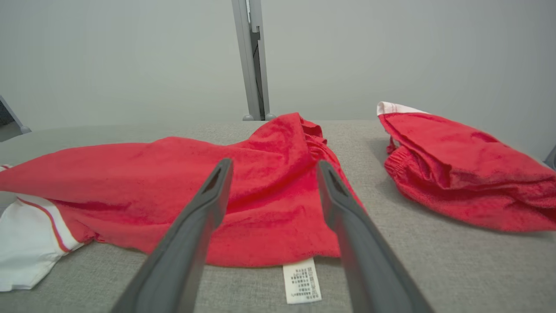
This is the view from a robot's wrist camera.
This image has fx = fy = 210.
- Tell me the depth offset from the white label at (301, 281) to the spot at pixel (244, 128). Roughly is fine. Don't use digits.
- Twenty-four centimetres.
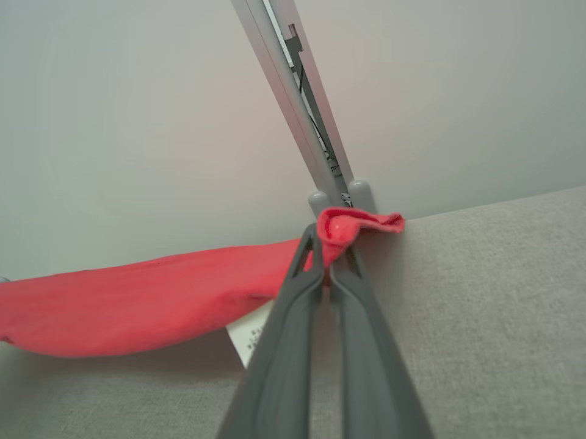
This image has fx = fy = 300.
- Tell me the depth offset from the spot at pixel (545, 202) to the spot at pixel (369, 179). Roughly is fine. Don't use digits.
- Thirty-two centimetres.
